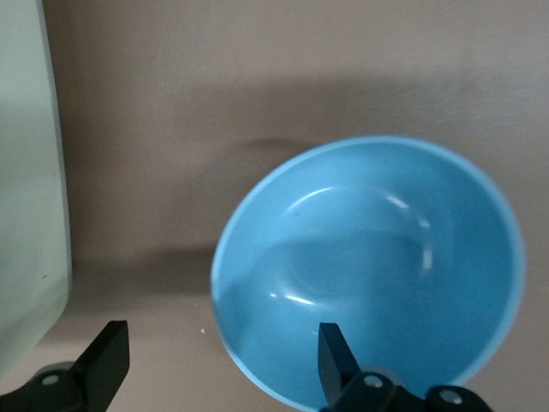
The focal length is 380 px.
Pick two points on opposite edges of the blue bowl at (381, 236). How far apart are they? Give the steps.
True size: about 14.1 cm
Edge pixels: (211, 292), (523, 247)
Apparent size = sqrt((523 - 211)^2 + (292 - 247)^2) = 315 px
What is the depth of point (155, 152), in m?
0.203
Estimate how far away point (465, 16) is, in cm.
18.8
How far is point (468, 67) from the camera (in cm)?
19.3
